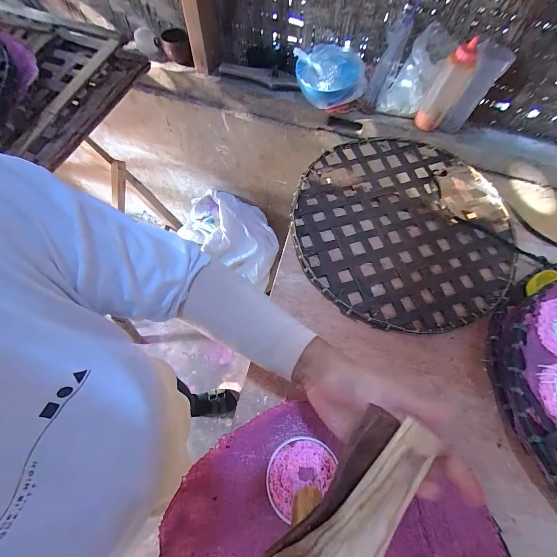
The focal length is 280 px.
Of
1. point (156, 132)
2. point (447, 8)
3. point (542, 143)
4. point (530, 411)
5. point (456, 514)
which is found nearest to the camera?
point (456, 514)

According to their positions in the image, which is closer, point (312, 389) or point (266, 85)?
point (312, 389)

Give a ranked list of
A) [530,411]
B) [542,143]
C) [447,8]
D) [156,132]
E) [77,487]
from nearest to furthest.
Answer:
[77,487], [530,411], [447,8], [542,143], [156,132]

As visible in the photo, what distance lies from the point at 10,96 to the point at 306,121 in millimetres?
635

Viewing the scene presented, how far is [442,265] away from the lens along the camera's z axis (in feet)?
1.539

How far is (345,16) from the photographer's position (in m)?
0.666

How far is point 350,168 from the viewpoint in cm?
53.9

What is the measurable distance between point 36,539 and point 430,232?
58.9 centimetres

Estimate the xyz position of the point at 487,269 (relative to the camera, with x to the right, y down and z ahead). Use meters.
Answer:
(0.347, -0.015, 0.469)

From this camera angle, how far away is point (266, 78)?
795mm

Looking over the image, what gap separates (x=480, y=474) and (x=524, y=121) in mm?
853

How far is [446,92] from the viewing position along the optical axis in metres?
0.659

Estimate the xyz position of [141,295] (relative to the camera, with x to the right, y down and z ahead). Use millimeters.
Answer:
(-133, 16, 275)

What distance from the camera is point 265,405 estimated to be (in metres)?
0.378

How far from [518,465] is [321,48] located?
89.7 centimetres

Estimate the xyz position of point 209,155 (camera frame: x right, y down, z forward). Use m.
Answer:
(-0.251, -0.444, 1.023)

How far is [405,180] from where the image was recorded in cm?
53.7

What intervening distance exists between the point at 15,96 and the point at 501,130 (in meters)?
1.083

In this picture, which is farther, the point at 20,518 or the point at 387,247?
the point at 387,247

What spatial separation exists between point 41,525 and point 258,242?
1.001 m

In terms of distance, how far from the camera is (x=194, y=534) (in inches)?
12.35

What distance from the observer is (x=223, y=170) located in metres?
1.065
